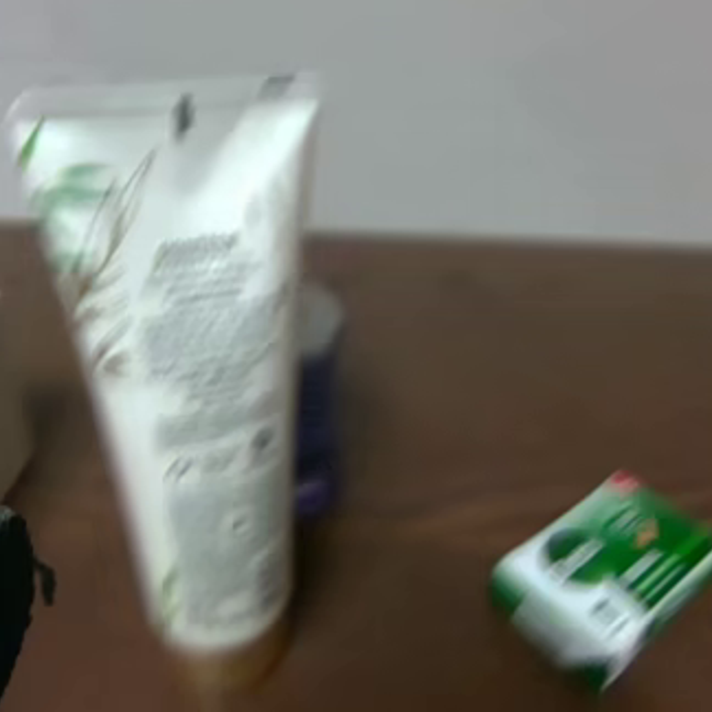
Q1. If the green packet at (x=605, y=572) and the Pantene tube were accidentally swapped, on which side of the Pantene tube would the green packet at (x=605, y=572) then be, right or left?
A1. Left.

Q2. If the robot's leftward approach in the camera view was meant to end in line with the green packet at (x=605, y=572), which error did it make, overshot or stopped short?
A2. Overshot.

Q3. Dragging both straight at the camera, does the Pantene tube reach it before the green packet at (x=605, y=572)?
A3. Yes.

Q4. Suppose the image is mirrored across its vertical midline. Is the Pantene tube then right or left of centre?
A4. Right.

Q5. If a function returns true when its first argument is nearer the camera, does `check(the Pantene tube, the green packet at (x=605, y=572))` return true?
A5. Yes.

